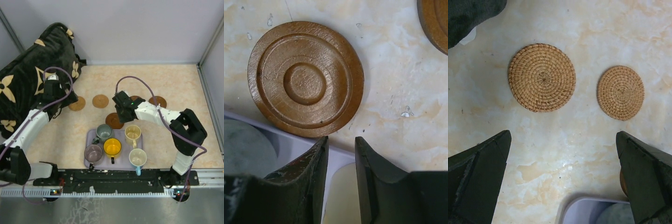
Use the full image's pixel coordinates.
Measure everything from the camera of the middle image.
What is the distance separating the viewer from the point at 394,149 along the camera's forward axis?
7.79 inches

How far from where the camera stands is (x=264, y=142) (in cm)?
17.6

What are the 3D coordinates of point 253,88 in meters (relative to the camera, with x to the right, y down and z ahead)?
(-0.079, -0.023, 0.179)

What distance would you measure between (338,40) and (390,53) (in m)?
0.048

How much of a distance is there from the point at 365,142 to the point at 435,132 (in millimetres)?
107

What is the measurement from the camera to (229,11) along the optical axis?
0.542 ft

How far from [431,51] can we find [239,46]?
0.176 meters

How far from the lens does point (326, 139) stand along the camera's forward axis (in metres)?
0.135

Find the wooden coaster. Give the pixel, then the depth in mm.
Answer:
(305,79), 174 mm

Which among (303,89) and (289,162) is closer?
(303,89)

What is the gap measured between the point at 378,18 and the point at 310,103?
9.7 centimetres

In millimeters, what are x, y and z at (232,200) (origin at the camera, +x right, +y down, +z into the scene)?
(-17, 15, 31)

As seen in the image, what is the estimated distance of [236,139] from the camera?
0.156 metres

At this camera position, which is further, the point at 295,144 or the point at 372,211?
the point at 295,144

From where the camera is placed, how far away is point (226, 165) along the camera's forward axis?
143mm

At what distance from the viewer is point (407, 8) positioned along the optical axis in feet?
0.484

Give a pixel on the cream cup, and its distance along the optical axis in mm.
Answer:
(341, 196), 174 mm

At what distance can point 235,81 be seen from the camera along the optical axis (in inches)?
7.46

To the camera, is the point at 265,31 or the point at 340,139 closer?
the point at 265,31
